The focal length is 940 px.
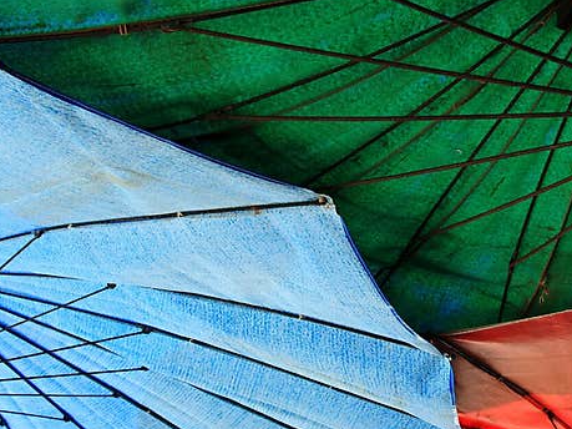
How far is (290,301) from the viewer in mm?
5020

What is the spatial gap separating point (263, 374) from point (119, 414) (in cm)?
98

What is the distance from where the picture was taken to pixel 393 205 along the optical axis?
5636mm

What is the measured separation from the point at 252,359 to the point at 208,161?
174 cm

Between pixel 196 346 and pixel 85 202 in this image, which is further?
pixel 196 346

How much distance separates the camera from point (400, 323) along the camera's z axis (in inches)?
193

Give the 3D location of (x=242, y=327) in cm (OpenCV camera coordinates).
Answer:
(-24, 62, 524)

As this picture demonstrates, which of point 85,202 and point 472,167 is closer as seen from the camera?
point 85,202

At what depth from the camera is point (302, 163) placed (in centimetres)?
536

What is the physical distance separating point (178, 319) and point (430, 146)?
5.67ft

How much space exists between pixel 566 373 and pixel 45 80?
12.2 feet

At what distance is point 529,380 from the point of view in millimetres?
6176

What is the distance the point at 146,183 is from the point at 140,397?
6.12 ft

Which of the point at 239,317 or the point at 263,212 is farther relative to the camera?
the point at 239,317

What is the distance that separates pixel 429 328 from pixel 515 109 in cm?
165

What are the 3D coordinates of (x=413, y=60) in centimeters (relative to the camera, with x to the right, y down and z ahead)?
(67, -82, 496)

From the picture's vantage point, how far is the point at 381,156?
17.5 ft

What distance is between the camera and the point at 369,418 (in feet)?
18.5

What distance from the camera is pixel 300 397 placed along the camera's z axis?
556 cm

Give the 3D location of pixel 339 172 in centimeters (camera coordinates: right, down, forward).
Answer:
(31, -24, 542)

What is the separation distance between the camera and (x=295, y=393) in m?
5.55
